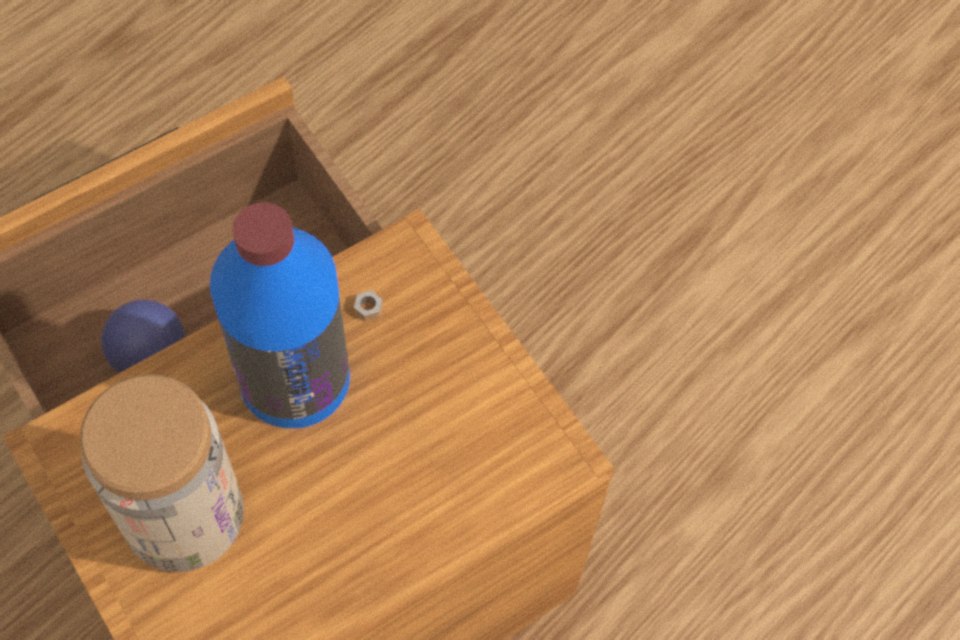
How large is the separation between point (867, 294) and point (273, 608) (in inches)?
24.31

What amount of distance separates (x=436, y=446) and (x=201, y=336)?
0.541ft

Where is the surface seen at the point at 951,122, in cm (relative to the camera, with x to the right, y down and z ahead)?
(42.6, -17.8, 127.4)

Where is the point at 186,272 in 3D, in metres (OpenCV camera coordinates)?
(-0.215, -0.035, 1.033)

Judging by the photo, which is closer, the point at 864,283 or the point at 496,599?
the point at 496,599

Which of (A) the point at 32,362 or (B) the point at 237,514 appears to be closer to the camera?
(B) the point at 237,514

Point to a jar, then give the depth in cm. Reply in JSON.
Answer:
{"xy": [162, 472], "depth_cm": 70.3}

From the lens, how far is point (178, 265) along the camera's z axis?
3.399 feet

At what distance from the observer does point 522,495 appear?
33.08 inches

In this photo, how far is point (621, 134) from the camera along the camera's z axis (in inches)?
49.56

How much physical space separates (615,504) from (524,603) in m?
0.146

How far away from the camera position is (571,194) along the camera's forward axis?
122.9cm

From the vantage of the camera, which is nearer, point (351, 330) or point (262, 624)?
point (262, 624)

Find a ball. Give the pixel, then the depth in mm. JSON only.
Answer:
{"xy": [139, 333], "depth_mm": 948}

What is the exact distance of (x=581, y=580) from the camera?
42.14 inches

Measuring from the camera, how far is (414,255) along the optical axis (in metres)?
0.914

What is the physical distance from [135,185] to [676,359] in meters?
0.458

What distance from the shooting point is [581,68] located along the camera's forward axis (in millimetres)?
1291

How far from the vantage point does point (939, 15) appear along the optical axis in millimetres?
1331
